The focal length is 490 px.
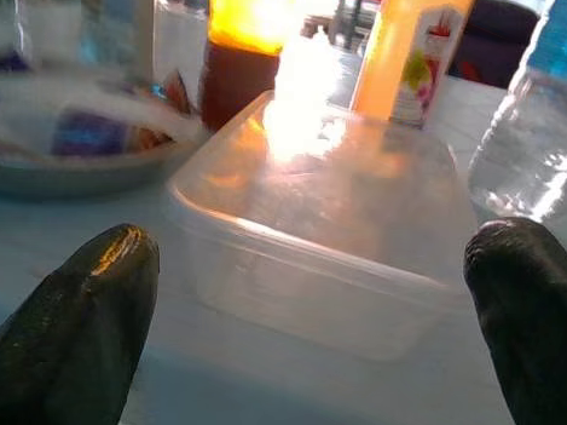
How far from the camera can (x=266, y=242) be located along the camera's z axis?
199 mm

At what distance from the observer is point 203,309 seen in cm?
18.7

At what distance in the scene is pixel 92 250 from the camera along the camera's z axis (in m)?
0.083

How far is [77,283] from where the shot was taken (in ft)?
0.231

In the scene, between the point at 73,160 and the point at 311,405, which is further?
the point at 73,160

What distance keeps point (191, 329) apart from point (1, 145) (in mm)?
133

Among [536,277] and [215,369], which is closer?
[536,277]

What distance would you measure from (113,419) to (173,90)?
27.9 cm

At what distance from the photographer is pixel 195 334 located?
0.580ft

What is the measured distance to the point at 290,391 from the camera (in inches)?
6.52

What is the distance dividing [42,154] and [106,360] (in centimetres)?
19.2

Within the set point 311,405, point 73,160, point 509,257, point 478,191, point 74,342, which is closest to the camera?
point 74,342

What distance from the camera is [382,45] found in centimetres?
39.7

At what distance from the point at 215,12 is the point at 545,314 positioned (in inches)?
12.56

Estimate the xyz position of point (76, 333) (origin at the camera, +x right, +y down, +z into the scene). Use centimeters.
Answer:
(-2.7, 1.6, 6.3)

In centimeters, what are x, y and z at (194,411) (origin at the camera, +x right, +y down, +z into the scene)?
(-3.2, 7.0, 16.8)

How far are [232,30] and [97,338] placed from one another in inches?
11.86

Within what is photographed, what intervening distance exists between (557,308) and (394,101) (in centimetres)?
35.0

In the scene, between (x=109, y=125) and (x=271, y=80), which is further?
(x=271, y=80)

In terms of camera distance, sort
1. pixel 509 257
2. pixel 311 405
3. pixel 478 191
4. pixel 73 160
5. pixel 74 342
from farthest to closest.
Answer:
pixel 478 191 > pixel 73 160 > pixel 311 405 > pixel 509 257 > pixel 74 342

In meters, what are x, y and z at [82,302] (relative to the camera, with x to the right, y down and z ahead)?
(-0.028, 0.013, 0.067)

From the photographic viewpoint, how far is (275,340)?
7.20 inches

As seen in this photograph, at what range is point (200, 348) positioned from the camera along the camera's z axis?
0.172 metres
